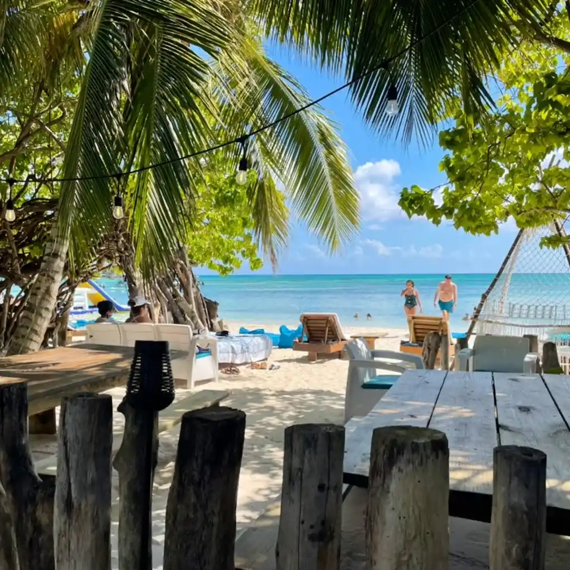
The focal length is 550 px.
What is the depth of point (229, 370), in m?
8.266
